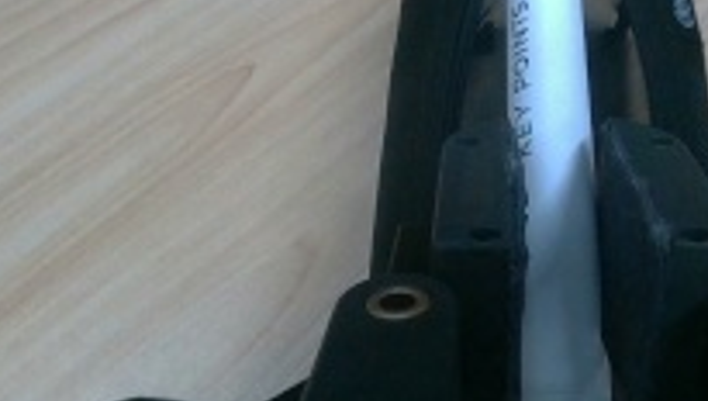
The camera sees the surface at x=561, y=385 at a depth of 0.094 meters.
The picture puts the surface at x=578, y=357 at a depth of 0.094 meters.
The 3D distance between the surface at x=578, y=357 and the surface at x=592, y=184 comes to 0.028 meters.
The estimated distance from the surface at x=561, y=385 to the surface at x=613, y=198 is 0.025 meters.
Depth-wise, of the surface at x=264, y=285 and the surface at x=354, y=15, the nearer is the surface at x=264, y=285.
